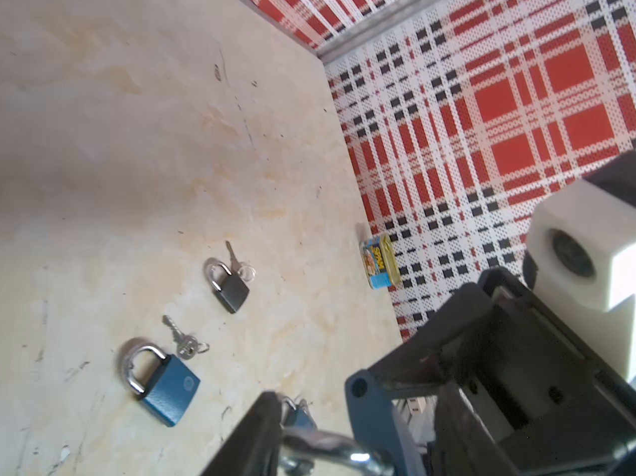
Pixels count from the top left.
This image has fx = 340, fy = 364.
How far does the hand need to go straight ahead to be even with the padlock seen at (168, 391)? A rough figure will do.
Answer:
12 cm.
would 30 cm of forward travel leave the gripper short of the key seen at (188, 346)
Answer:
No.
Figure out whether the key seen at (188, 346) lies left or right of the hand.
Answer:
Left.
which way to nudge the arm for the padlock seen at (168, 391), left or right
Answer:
Left.
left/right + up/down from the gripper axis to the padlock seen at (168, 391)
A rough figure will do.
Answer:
Left by 14 cm, down by 14 cm.
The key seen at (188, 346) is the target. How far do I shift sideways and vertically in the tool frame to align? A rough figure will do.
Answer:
Left by 15 cm, down by 14 cm.
